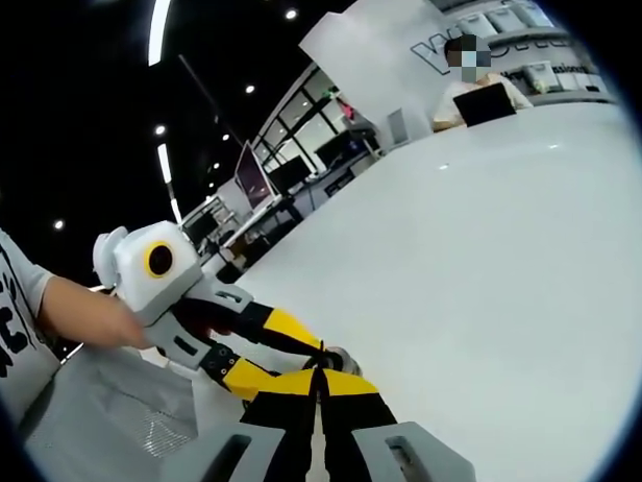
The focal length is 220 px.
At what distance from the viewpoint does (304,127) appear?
361.5 centimetres

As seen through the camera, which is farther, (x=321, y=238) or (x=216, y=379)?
(x=321, y=238)

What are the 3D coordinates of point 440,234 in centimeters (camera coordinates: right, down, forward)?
(13.2, -1.0, 21.9)

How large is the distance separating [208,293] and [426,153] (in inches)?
26.44

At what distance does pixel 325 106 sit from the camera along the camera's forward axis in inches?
123.74

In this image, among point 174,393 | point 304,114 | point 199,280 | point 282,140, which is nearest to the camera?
point 199,280

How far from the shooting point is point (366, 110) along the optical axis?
6.859 feet

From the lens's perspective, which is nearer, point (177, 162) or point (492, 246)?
point (492, 246)

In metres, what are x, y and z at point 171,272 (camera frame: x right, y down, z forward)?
(-0.120, 0.023, 0.146)

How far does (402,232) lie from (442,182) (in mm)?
156

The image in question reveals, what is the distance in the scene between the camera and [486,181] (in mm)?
248

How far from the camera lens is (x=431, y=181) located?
1.231ft

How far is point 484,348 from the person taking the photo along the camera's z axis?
91 millimetres

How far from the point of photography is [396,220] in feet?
1.049

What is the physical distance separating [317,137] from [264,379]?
399.8cm

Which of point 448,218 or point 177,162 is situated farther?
point 177,162

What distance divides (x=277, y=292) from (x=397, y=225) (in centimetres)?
21.6

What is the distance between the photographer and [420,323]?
0.140 m

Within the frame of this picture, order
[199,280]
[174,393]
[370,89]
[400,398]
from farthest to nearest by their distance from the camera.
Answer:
1. [370,89]
2. [174,393]
3. [199,280]
4. [400,398]

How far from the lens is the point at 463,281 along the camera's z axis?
14.6cm

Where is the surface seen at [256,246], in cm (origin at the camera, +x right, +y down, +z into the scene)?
(-103.5, 8.5, 344.8)

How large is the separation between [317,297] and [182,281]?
0.158m

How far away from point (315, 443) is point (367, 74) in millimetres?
2628
